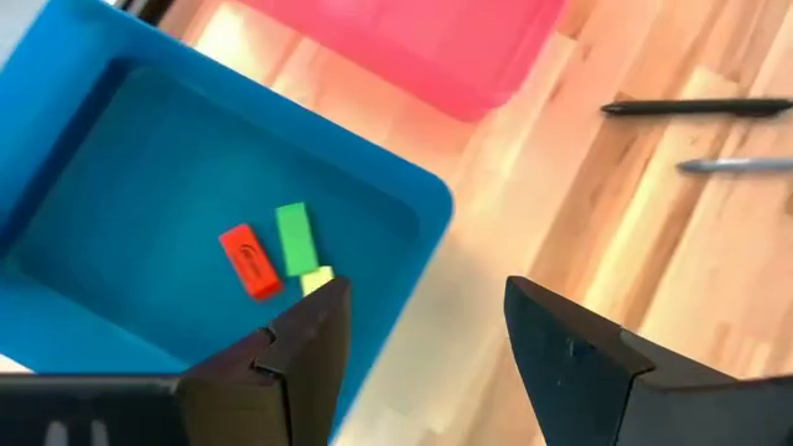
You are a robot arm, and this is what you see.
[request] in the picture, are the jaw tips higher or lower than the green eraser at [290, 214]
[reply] Lower.
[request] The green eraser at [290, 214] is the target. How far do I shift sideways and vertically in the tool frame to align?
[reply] Left: 8.4 centimeters / down: 3.0 centimeters.
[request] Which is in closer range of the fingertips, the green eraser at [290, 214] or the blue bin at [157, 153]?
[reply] The green eraser.
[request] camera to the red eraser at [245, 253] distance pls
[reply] ~26.6 centimeters.
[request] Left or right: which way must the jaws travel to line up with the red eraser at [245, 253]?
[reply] Left.
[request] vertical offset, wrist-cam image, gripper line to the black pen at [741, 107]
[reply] Up: 3.8 centimeters.
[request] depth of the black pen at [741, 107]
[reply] ~29.1 centimeters.
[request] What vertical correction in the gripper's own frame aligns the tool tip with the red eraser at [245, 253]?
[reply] Down: 5.2 centimeters.
